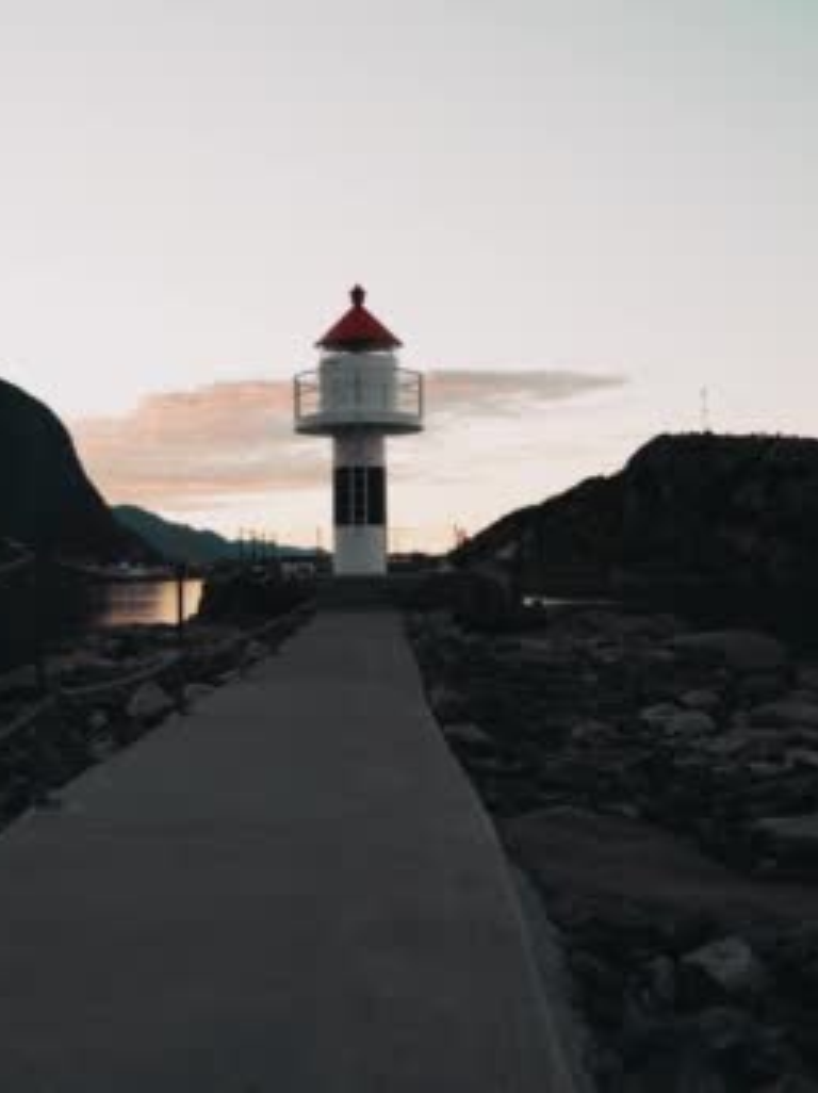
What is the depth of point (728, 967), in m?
5.129
